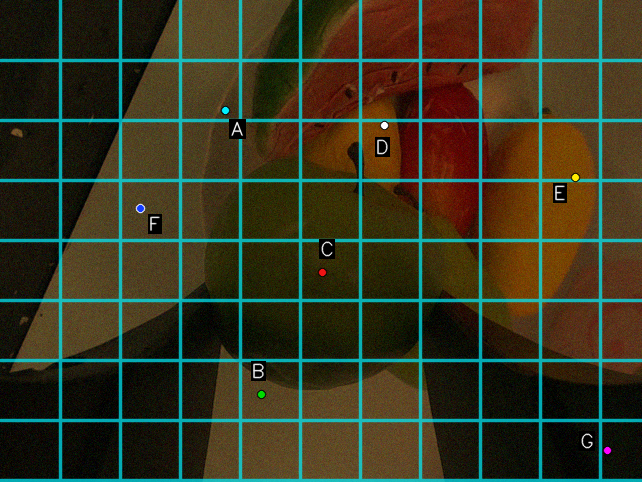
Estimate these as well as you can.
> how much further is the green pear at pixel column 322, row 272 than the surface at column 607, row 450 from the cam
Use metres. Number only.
0.05
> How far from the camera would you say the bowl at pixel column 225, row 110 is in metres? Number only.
0.17
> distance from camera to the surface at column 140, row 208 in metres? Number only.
0.20
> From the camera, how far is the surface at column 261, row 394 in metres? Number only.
0.27
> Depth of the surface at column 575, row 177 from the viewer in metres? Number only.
0.20
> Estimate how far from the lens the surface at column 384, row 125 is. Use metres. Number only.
0.19
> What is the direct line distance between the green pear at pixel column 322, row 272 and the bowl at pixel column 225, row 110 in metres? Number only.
0.10
